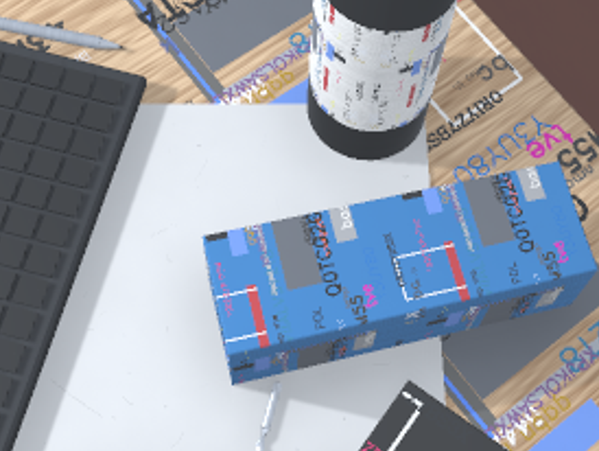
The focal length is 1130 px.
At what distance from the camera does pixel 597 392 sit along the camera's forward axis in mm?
652

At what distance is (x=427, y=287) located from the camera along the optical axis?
1.984 ft

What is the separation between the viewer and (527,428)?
643 millimetres

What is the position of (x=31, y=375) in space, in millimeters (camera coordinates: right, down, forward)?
(-145, 81, 633)

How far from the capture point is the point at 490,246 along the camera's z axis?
61.4 cm

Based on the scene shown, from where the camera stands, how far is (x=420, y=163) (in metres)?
0.703

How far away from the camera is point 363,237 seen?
0.615m

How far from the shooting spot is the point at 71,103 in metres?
0.693

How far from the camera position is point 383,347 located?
0.651m

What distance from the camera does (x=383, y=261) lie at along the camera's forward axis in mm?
610
